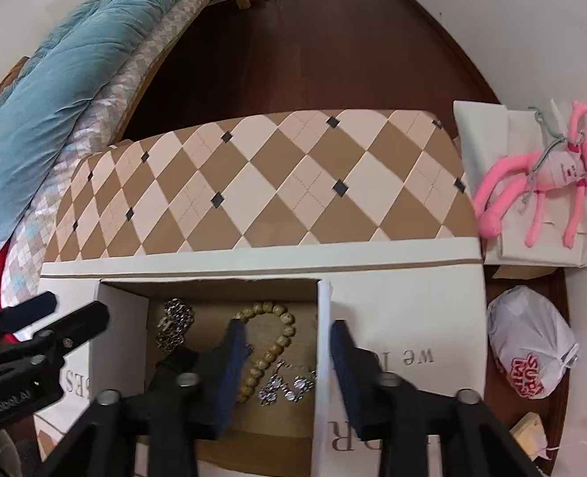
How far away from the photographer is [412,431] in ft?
0.17

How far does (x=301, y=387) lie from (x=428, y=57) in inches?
53.64

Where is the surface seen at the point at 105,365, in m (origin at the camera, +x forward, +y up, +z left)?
(0.165, -0.100, 0.152)

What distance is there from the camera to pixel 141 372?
8.11 inches

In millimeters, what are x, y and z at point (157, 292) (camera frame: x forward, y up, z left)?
(203, -43, 112)

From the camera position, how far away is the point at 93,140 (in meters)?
0.40

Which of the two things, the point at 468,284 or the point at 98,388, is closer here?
the point at 98,388

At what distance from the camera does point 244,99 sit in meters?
0.98

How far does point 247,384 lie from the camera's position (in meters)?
0.19

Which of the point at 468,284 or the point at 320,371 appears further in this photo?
the point at 468,284

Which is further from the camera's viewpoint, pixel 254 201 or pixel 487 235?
pixel 487 235

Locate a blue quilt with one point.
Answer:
(36,120)

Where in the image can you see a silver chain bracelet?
(174, 322)

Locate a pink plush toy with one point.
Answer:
[555, 177]

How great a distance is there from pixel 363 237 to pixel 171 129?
3.472ft

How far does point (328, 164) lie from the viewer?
0.26 meters

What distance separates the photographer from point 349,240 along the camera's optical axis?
0.23 m

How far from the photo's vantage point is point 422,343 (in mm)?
188

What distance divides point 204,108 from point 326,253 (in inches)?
40.60

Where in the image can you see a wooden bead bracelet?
(271, 356)

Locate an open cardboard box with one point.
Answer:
(324, 355)

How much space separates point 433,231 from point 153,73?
78.9cm

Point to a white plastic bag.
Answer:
(533, 350)
